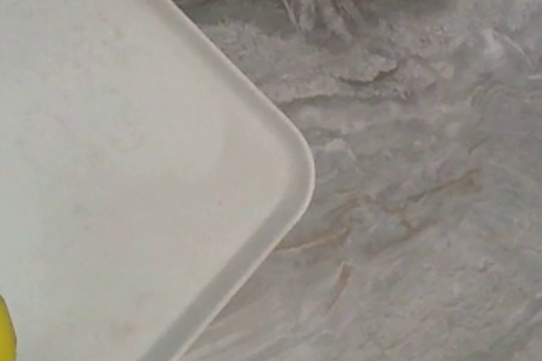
What's the distance from the claw tips to the white tray at (5, 118)? Round it.
Answer:
About 25 centimetres from the white tray at (5, 118).
